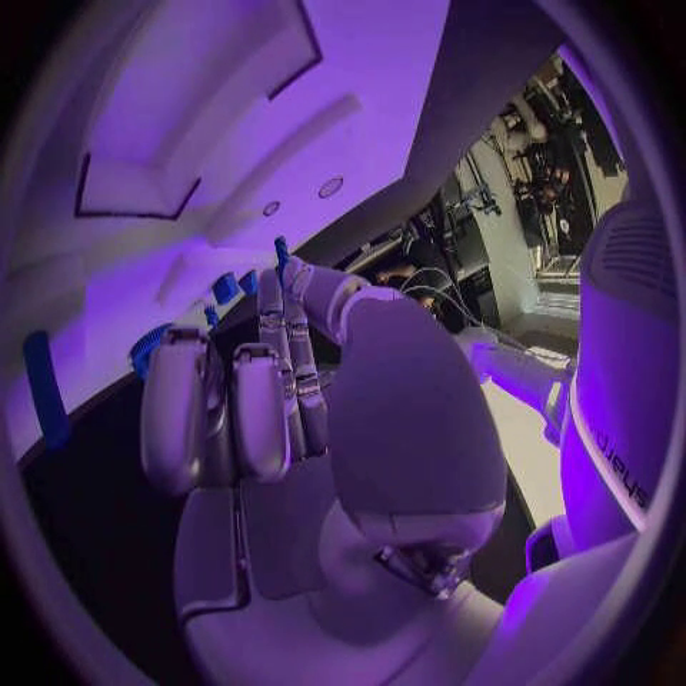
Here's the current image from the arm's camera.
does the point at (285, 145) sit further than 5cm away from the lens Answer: yes
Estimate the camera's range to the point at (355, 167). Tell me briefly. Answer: It's 13.1cm away.
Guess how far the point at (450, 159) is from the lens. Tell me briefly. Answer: Estimated at 20.9cm.
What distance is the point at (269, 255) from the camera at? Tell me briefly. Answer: That's 19.5cm.
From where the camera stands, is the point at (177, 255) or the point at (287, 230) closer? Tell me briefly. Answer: It looks like the point at (177, 255) is nearer.
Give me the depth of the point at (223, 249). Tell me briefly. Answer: The depth is 12.5cm.
